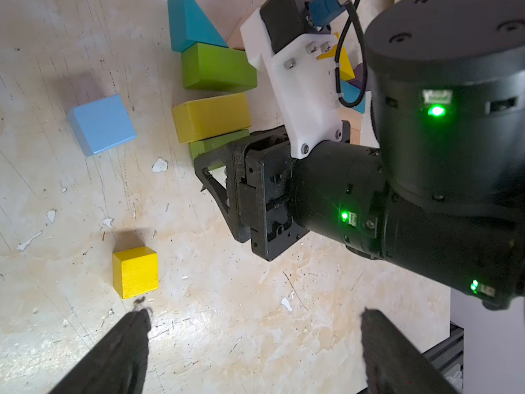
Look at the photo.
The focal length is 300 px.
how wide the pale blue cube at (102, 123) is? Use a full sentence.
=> The real width of the pale blue cube at (102, 123) is roughly 3.5 centimeters.
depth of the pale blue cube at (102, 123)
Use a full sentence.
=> From the lens, the pale blue cube at (102, 123) is about 19.0 centimeters away.
